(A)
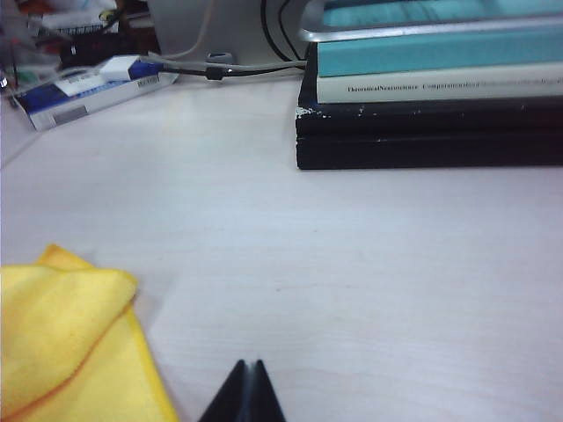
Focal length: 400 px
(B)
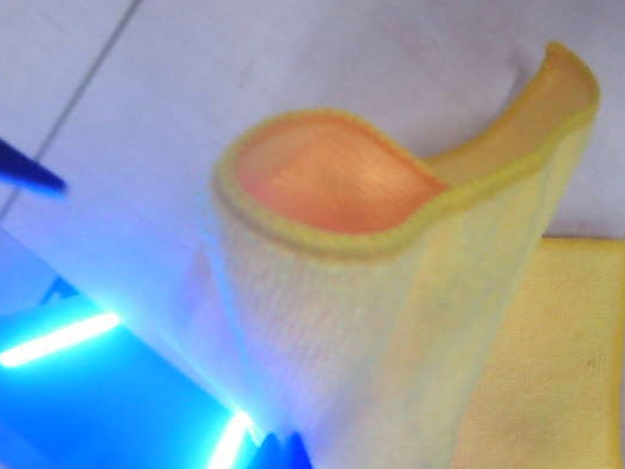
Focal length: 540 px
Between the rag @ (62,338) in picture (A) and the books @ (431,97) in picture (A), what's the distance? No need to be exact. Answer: About 13 in.
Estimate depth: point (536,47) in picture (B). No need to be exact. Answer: About 8 in.
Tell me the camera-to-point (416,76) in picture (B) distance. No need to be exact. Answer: About 9 in.
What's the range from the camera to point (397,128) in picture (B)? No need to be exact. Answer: About 9 in.
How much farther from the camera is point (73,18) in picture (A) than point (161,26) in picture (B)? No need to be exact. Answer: 16 in.
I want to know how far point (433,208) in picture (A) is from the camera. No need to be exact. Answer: About 12 in.
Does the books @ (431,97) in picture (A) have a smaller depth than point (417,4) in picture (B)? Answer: No.
